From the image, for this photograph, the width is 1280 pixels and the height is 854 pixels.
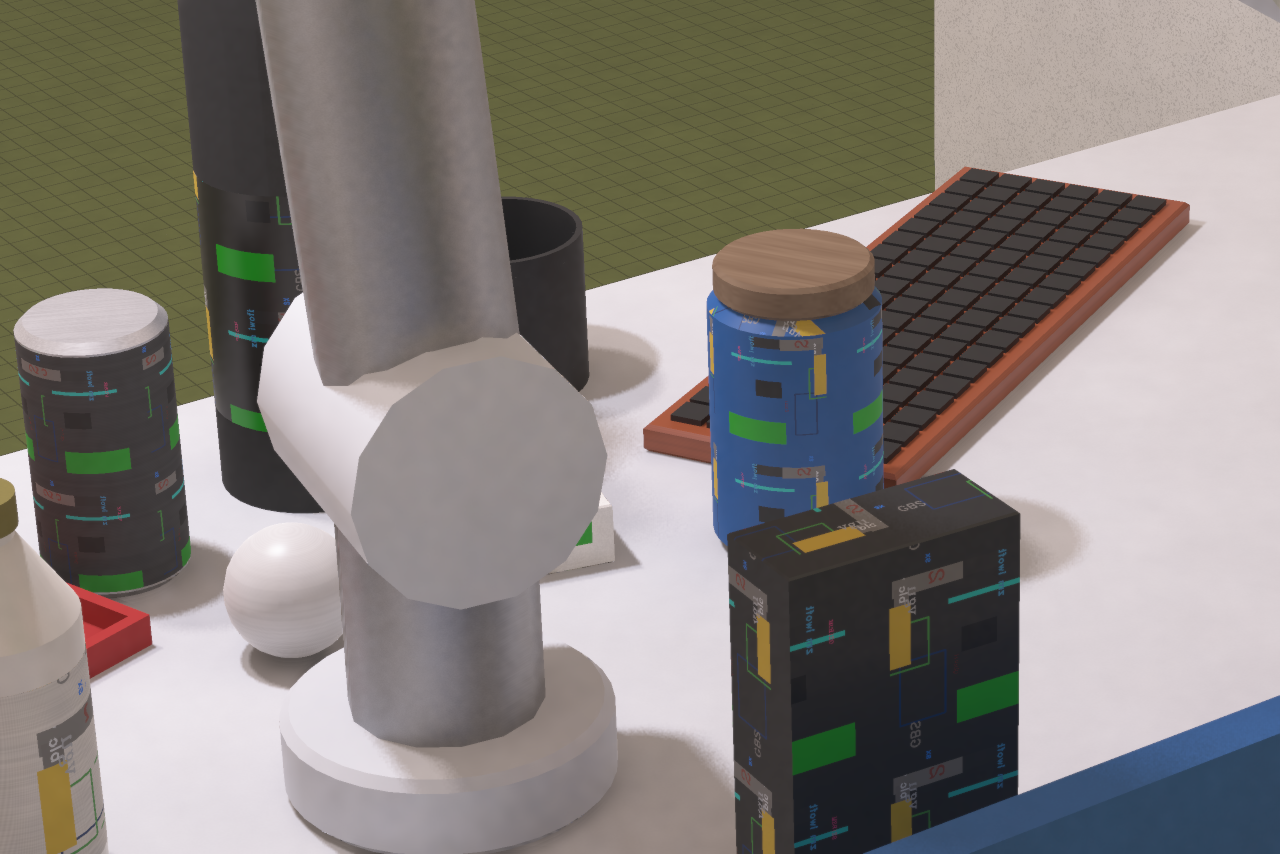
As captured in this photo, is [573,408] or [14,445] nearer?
[573,408]

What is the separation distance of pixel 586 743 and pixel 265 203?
0.33m

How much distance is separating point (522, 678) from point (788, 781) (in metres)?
0.18

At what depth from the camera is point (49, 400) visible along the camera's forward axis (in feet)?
5.26

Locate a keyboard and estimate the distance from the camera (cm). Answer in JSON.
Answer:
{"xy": [975, 303], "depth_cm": 185.7}

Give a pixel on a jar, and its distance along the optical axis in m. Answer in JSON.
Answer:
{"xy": [793, 376], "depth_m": 1.601}

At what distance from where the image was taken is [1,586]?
53.76 inches

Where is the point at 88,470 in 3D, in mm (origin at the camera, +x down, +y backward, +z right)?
(19, -1614, -236)

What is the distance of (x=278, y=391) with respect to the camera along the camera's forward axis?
1.44m

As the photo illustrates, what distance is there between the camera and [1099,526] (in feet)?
5.49

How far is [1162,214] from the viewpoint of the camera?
1959mm

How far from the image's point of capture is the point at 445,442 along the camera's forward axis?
1374 mm

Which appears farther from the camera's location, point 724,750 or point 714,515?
point 714,515

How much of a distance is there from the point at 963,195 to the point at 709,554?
397mm

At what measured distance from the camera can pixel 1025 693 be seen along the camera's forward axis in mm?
1541

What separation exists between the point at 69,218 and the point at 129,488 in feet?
9.55

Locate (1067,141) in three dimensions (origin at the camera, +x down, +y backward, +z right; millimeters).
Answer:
(-215, -2844, 322)

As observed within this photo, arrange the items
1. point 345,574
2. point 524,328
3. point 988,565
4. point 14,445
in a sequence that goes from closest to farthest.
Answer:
1. point 988,565
2. point 345,574
3. point 524,328
4. point 14,445

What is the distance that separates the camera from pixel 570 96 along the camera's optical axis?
4.79 meters
